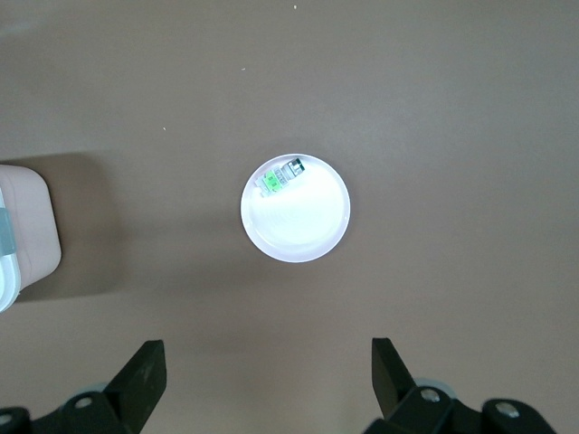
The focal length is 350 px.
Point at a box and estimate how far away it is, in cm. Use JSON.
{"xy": [23, 227], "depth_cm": 52.2}
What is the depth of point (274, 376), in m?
0.66
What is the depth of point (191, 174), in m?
0.61
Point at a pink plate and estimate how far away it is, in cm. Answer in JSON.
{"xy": [303, 231], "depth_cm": 61.0}
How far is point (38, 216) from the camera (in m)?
0.57
